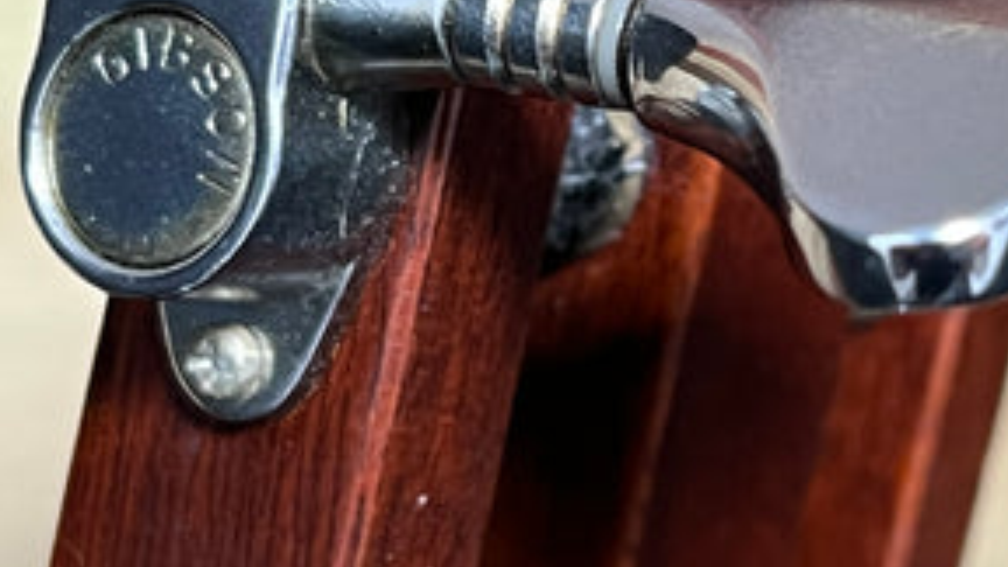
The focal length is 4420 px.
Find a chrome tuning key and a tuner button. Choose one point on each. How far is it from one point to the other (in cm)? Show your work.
Chrome tuning key: at (736, 68), depth ≈ 20.7 cm
Tuner button: at (148, 138), depth ≈ 22.2 cm
Offset across the image ≈ 2.9 cm
Depth offset = 22.2 - 20.7 = 1.5 cm
Total distance = √(offset across the image² + depth offset²) = √(2.9² + 1.5²) = 3.3 cm
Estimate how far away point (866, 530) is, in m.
0.283
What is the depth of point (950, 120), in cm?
20.0
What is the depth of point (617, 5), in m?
0.211
